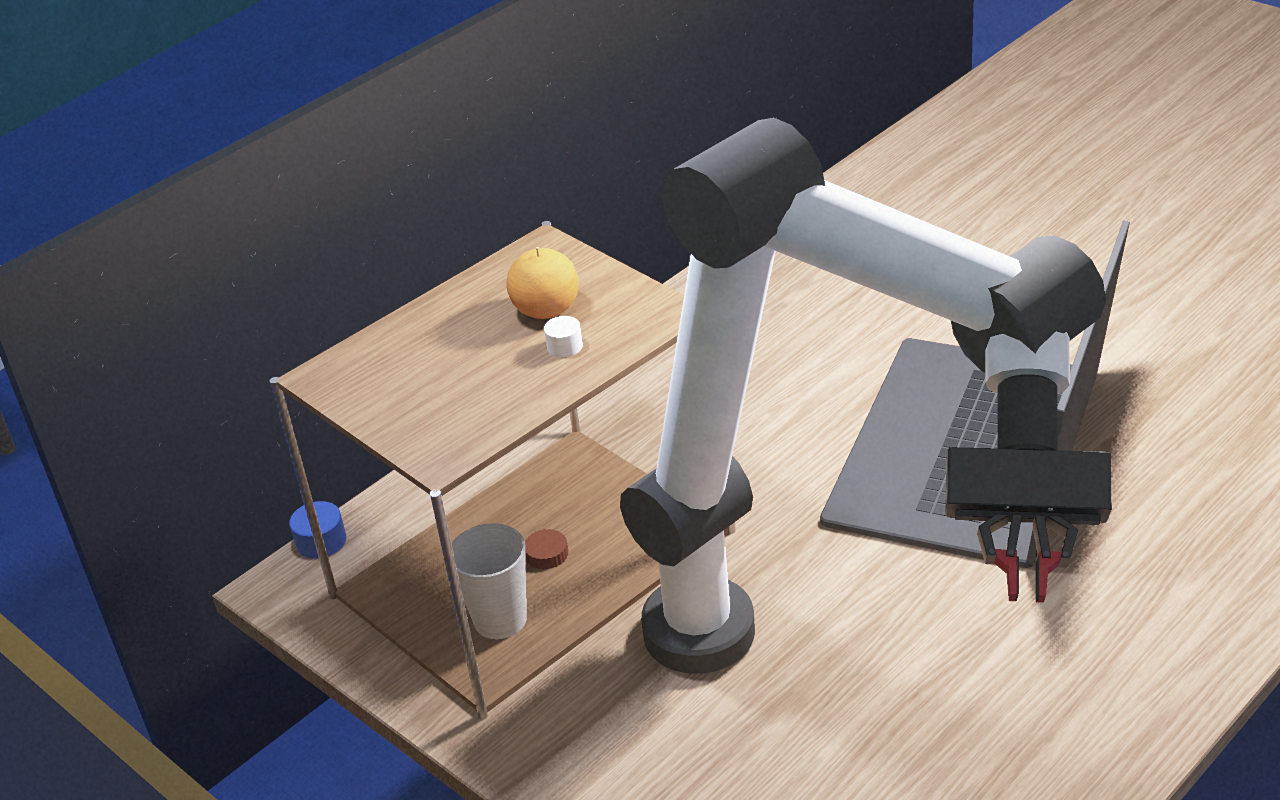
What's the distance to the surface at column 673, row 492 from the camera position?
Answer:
approx. 1.70 meters
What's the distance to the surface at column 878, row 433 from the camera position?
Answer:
approx. 2.09 meters
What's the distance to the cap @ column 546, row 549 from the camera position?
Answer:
approx. 1.96 meters
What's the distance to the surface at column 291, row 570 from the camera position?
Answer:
approx. 2.01 meters
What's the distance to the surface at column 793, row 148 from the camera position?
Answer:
approx. 1.42 meters
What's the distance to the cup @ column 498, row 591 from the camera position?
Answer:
approx. 1.83 meters
